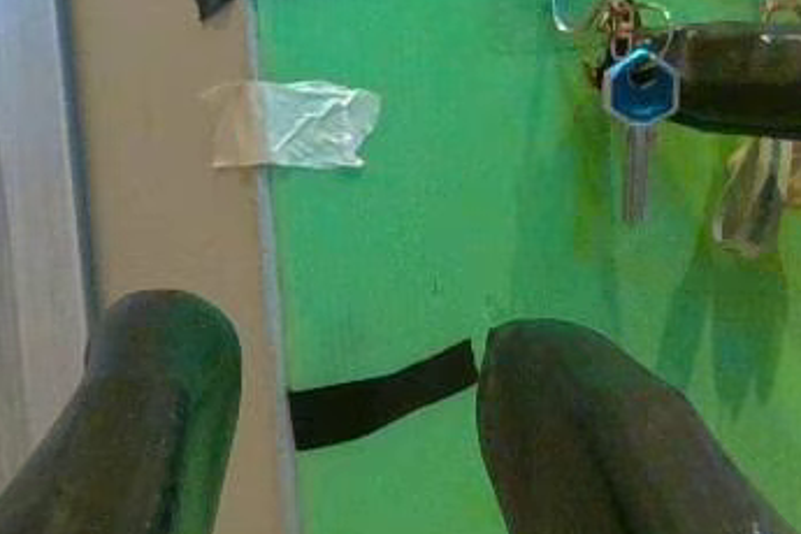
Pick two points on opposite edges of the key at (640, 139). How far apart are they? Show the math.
True span ≈ 4.8 cm
Endpoints: (640, 47), (640, 221)
Apparent span = 221 − 47 = 174 px
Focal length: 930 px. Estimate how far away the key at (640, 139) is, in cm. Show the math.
Depth = focal length × true span / apparent span = 930 × 4.8 / 174 = 25.7 cm
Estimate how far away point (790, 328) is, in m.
0.294
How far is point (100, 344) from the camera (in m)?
0.088
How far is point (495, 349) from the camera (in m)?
0.101
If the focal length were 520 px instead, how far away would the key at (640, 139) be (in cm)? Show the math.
Depth = focal length × true span / apparent span = 520 × 4.8 / 174 = 14.3 cm
